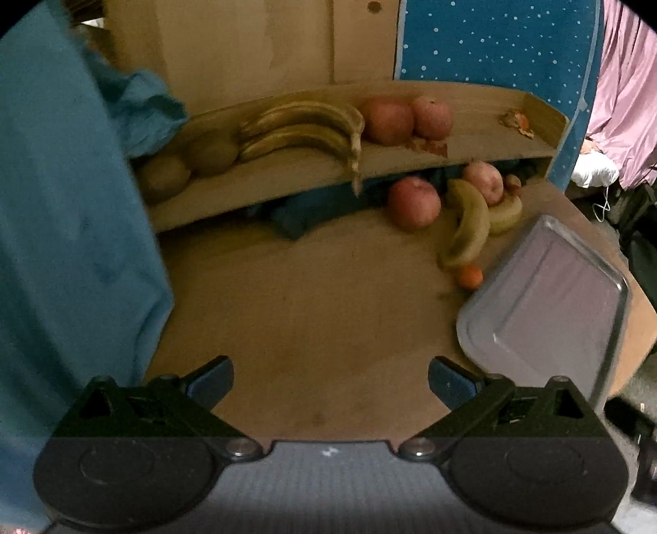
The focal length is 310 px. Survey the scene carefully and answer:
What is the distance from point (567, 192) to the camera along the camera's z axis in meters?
1.247

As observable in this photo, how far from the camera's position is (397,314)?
11.95 inches

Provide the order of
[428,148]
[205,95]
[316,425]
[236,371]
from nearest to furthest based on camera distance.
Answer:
[316,425] → [236,371] → [205,95] → [428,148]

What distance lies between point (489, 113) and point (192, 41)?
486 mm

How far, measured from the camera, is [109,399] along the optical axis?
0.068 metres

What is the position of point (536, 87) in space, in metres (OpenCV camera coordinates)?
(0.403, -0.388, 0.398)

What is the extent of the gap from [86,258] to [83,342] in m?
0.071

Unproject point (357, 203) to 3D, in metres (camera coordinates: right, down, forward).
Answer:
(0.033, -0.103, 0.375)

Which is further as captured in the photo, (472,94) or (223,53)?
(472,94)

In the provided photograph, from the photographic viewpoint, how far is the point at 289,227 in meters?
0.342

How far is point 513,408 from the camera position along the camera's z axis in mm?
79

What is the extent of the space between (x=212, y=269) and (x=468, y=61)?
19.41 inches

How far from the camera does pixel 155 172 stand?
0.933 ft

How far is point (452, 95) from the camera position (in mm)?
388

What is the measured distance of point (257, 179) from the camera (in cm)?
32.3

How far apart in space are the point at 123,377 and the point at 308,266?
0.233 metres

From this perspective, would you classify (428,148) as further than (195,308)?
Yes

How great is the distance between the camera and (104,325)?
0.720 feet

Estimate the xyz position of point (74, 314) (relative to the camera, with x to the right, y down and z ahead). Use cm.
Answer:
(-20.5, 2.3, 17.9)

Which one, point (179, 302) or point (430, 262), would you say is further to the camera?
point (430, 262)

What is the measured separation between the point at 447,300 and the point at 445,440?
272mm

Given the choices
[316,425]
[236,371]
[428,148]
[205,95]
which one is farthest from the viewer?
[428,148]

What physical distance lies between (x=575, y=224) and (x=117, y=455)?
1.952ft
